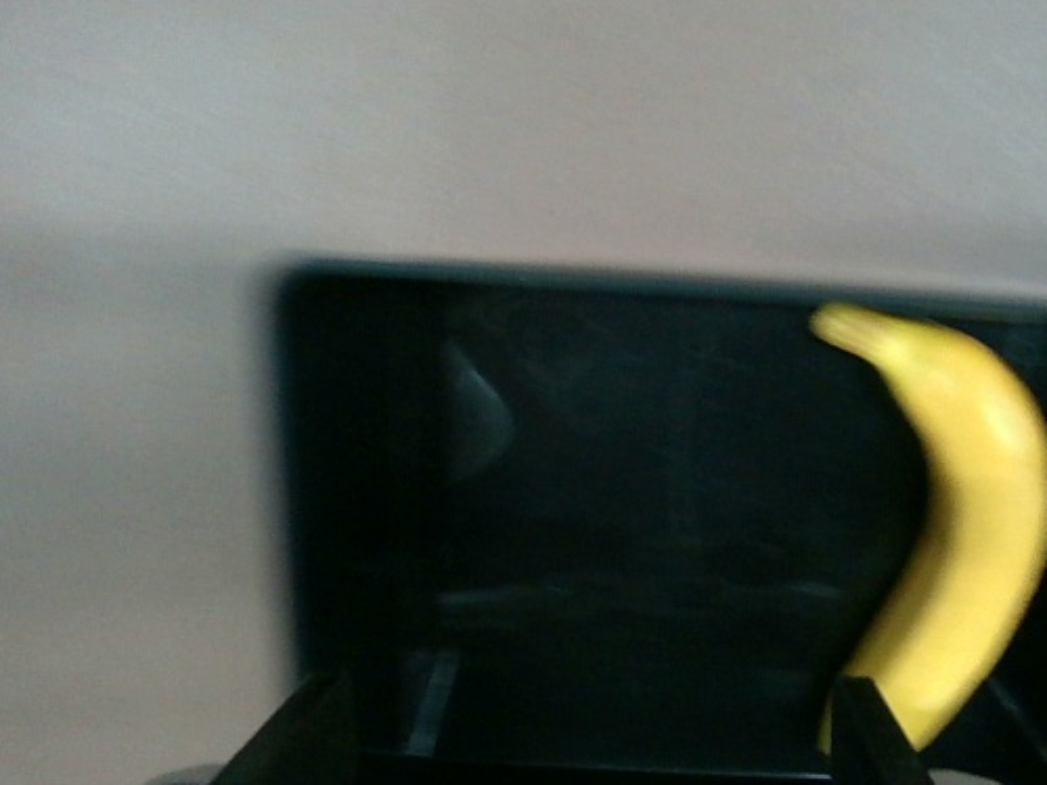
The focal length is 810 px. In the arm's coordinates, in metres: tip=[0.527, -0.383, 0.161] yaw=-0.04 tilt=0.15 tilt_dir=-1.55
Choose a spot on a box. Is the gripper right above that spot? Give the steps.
Box: pixel (595, 465)
Where the gripper would land: (612, 470)
Gap right in the image ≈ -0.007 m
Gap up in the image ≈ 0.003 m
Image right, in the arm's axes = (cos(yaw), sin(yaw)) = (cos(-0.04), sin(-0.04)) = (0.999, -0.040)
Image up, in the arm's axes = (-sin(yaw), cos(yaw)) = (0.040, 0.999)
Move = gap right × image right + gap up × image up = -0.007 × (0.999, -0.040) + 0.003 × (0.040, 0.999) = (-0.007, 0.003) m
Target = tip + move = (0.527, -0.383) + (-0.007, 0.003) = (0.520, -0.380) m
Distance to move = √((-0.007)² + 0.003²) = 0.008 m
Lined up (within 0.02 m)? 0.008 < 0.02, so yes
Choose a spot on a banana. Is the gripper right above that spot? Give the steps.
Banana: pixel (974, 528)
Where the gripper would land: (612, 470)
Gap right in the image ≈ 0.132 m
Gap up in the image ≈ -0.014 m
Image right, in the arm's axes = (cos(yaw), sin(yaw)) = (cos(-0.04), sin(-0.04)) = (0.999, -0.040)
Image up, in the arm's axes = (-sin(yaw), cos(yaw)) = (0.040, 0.999)
Move = gap right × image right + gap up × image up = 0.132 × (0.999, -0.040) + (-0.014) × (0.040, 0.999) = (0.131, -0.019) m
Target = tip + move = (0.527, -0.383) + (0.131, -0.019) = (0.658, -0.402) m
Distance to move = √(0.131² + (-0.019)²) = 0.132 m
Lined up (within 0.02 m)? 0.132 ≥ 0.02, so no
